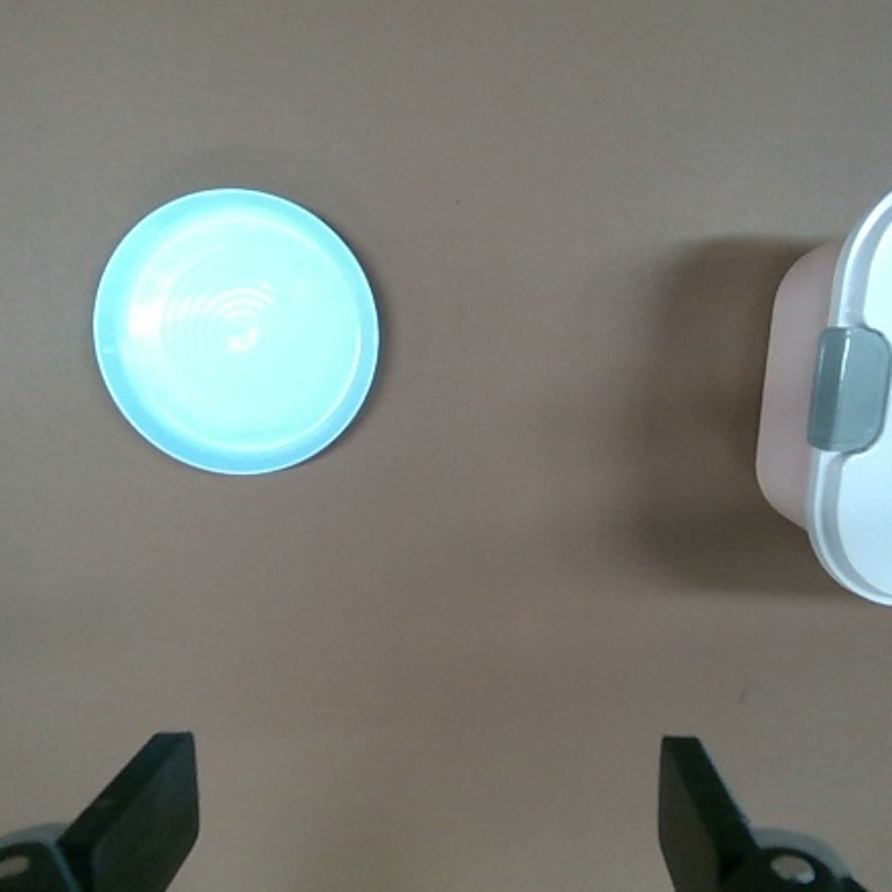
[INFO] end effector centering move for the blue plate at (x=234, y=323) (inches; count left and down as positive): (6.0, -5.4)
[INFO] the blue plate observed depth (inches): 20.8
